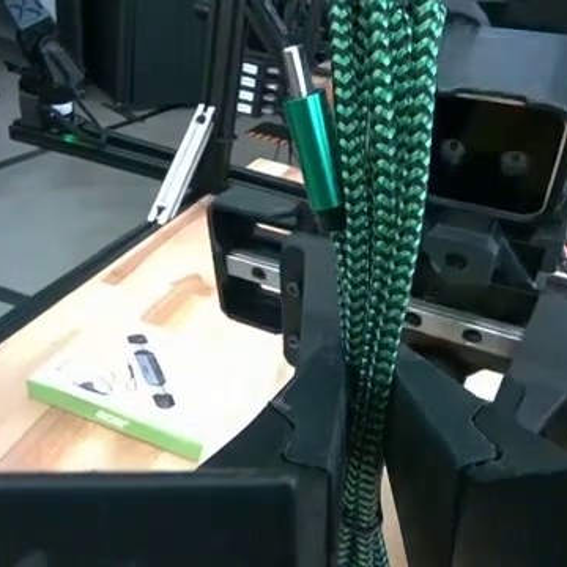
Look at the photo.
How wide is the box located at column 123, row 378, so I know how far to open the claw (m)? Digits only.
0.108
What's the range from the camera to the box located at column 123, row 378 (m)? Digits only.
0.319
